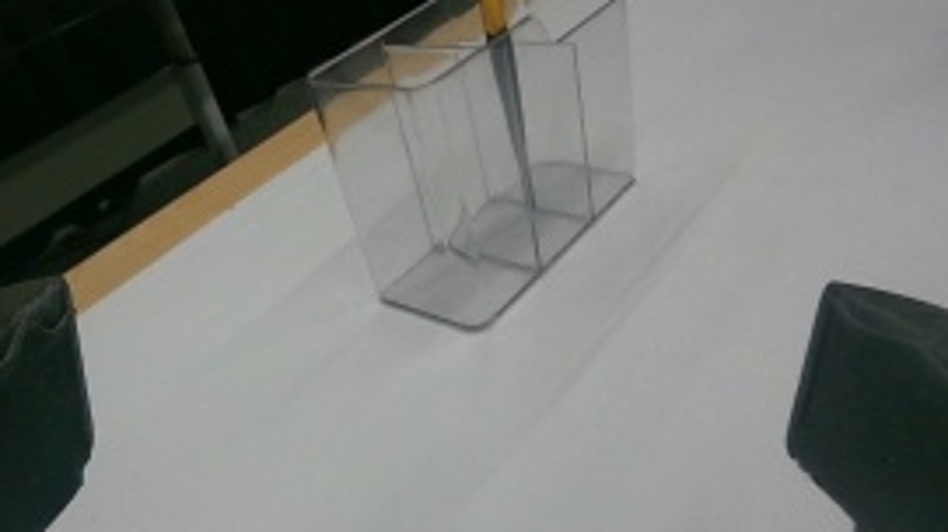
Grasp planning: width of the organizer seen at column 501, row 148? I need it in millimetres.
138 millimeters
Guess how far the organizer seen at column 501, row 148 is from the lens. I need it in millimetres.
274 millimeters
